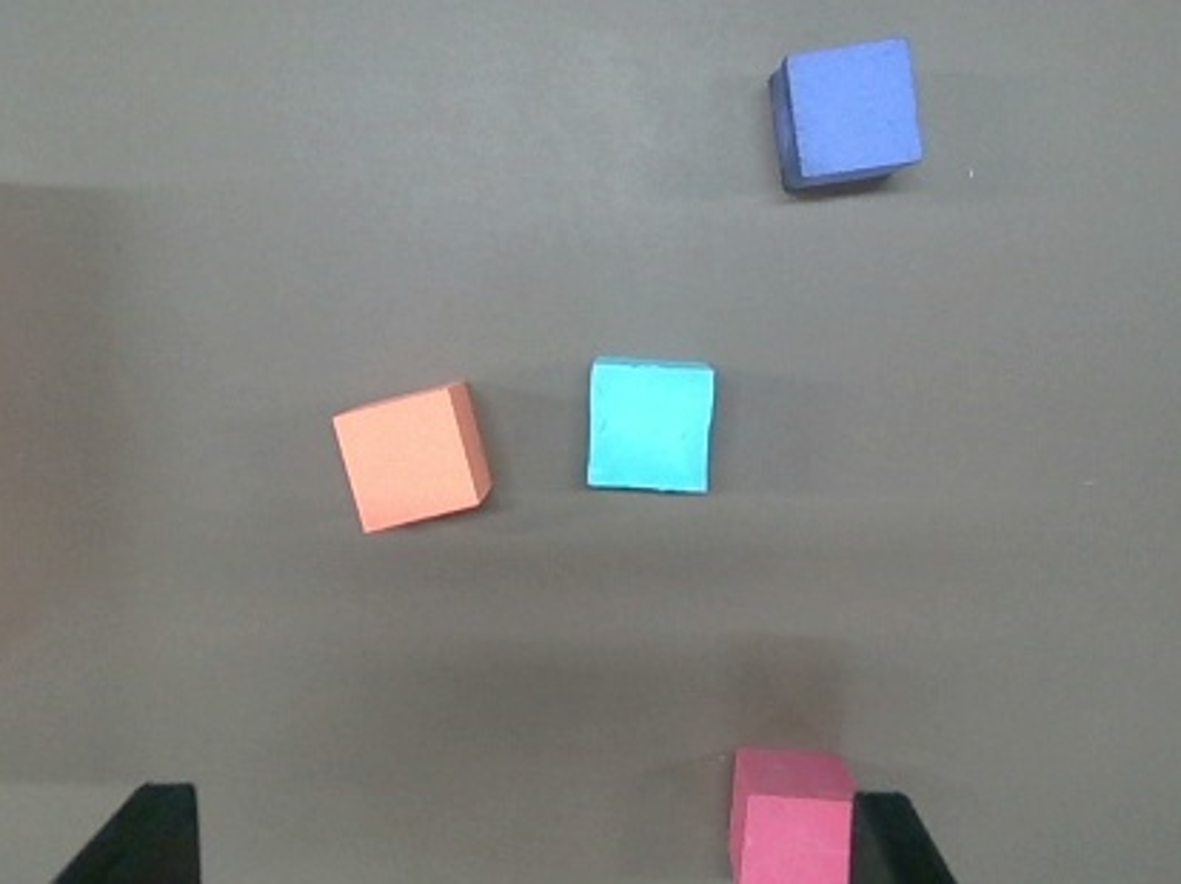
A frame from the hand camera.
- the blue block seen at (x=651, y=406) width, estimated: 57 millimeters
